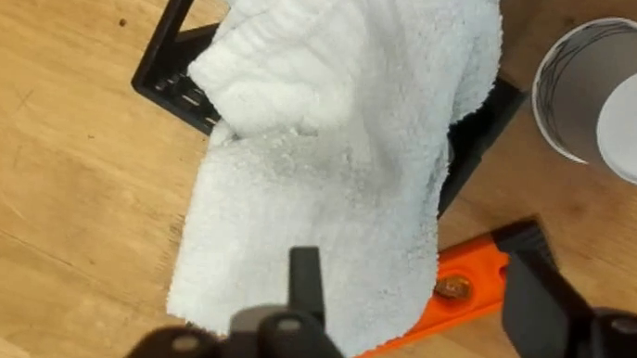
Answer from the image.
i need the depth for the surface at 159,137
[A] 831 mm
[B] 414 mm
[B]

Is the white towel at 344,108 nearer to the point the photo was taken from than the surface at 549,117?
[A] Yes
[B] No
[A]

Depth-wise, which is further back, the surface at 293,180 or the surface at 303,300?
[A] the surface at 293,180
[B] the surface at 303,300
[A]

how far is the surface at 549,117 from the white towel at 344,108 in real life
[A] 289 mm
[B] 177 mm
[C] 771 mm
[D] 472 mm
[B]

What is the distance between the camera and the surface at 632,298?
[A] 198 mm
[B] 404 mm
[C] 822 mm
[B]

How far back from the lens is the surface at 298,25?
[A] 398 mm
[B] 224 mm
[B]

